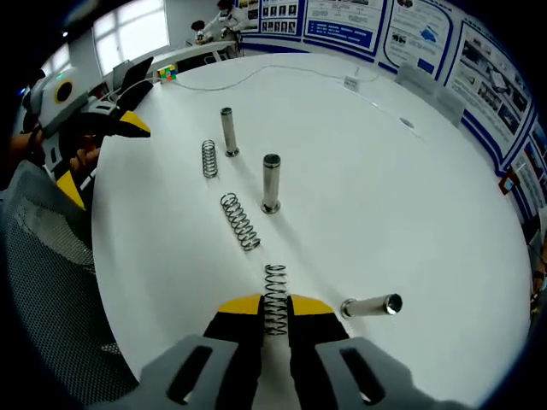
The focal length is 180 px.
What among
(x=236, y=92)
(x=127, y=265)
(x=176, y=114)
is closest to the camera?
(x=127, y=265)

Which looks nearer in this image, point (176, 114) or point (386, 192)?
point (386, 192)

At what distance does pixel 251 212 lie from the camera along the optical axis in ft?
0.519

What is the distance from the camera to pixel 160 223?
0.147 metres

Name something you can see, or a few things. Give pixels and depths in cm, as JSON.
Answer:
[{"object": "nearby silver metal pin", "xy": [372, 305], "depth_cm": 8.2}]

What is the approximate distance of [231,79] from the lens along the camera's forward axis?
0.356m

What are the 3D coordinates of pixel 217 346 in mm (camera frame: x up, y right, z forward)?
(-49, -22, 50)

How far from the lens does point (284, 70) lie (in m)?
0.408

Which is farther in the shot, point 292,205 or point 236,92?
point 236,92

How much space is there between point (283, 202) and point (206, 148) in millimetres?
123

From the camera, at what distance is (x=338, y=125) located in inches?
9.65

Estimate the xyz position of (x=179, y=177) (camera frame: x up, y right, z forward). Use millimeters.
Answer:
(38, -107, 177)

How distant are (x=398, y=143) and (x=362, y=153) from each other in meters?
0.104

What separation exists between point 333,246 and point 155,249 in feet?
0.514

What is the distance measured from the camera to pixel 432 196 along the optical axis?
0.607 ft

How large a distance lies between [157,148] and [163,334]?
0.231 metres

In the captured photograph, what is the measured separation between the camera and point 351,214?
0.530 feet

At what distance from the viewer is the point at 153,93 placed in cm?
35.3
